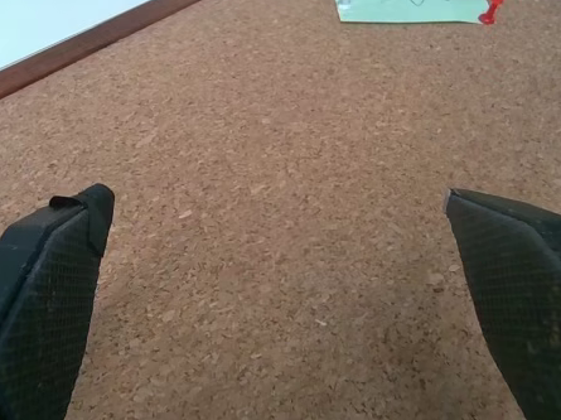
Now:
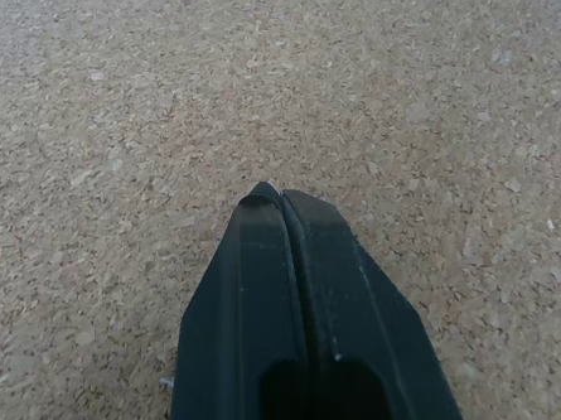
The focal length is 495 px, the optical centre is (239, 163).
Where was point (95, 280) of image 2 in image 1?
[270, 255]
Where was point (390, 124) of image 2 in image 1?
[483, 179]
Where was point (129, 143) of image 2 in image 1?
[290, 169]
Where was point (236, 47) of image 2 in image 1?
[367, 110]
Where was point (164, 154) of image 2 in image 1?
[315, 180]
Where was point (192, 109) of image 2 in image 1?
[335, 151]
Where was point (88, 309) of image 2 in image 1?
[266, 272]
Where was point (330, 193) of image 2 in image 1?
[435, 221]
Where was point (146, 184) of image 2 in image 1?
[303, 199]
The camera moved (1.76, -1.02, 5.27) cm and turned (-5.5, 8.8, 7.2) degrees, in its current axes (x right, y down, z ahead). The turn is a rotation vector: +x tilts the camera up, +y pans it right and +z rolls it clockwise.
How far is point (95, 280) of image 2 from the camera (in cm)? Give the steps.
Match in image 1: (270, 255)
Lens distortion: small
With the camera's turn undone = (270, 255) rotated by (5.5, -8.8, -7.2) degrees = (202, 207)
Parallax in x = 202 - 95 = 107 px
Pixels from centre = 202 - 239 = -37 px
Depth = (focal length · move right - pixels from centre · move ahead) / parallax = (495 · 1.76 - (-37) · 5.27) / 107 = (871.2 - (-194.99)) / 107 = 1066.19 / 107 = 10.0 cm
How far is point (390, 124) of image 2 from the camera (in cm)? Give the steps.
Match in image 1: (483, 179)
Lens distortion: small
With the camera's turn undone = (483, 179) rotated by (5.5, -8.8, -7.2) degrees = (393, 108)
Parallax in y = 108 - 124 = -16 px
Pixels from centre = 108 - 163 = -55 px
Depth = (focal length · move down - pixels from centre · move ahead) / parallax = (495 · (-1.02) - (-55) · 5.27) / (-16) = (-504.9 - (-289.85)) / (-16) = -215.05 / (-16) = 13.4 cm
